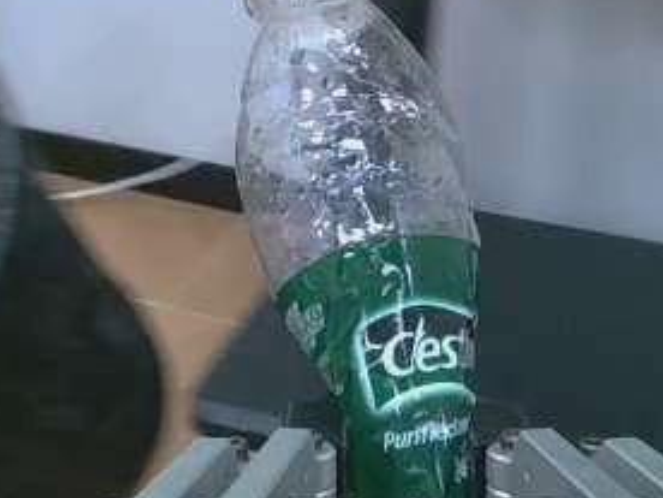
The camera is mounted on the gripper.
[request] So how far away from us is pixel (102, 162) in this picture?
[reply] approx. 48.8 inches
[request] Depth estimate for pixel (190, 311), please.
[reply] approx. 39.6 inches
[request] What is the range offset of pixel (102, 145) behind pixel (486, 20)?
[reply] approx. 9.9 inches
